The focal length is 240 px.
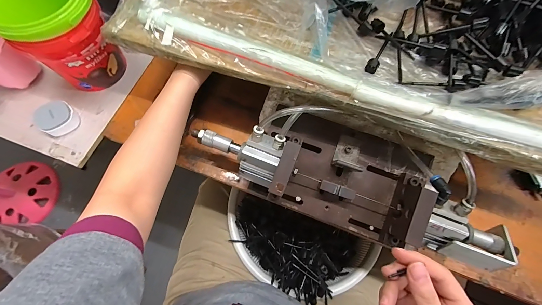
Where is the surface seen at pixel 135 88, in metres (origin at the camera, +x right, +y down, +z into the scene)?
(-0.257, -0.121, 0.464)

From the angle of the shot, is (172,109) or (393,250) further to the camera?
(172,109)

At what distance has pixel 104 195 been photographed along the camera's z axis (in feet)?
0.901

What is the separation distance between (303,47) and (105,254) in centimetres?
31.9

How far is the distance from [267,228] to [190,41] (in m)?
0.392

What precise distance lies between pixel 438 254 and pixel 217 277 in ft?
1.271

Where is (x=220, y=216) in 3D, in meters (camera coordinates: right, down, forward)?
(-0.115, 0.148, 0.560)

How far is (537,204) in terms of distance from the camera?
414mm

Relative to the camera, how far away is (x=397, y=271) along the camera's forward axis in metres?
0.221

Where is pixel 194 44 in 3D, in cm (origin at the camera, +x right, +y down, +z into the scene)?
(-10.0, -14.1, 32.1)

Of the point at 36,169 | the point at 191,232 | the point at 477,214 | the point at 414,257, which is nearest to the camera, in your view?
the point at 414,257

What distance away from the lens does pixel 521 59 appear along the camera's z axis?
31.8 centimetres

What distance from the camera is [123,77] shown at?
1.555 ft

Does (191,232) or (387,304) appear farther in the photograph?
(191,232)

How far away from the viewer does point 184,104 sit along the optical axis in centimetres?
34.4

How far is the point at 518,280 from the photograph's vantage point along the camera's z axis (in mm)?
377

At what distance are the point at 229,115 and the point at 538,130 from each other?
0.423 meters

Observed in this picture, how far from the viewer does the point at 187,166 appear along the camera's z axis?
1.355 ft

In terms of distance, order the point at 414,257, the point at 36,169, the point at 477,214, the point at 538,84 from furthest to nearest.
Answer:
the point at 36,169
the point at 477,214
the point at 538,84
the point at 414,257

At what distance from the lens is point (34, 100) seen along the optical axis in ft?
1.469

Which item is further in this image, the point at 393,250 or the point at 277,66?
the point at 277,66

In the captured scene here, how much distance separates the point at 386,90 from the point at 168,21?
291 millimetres

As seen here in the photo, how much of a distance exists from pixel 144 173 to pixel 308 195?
0.760ft
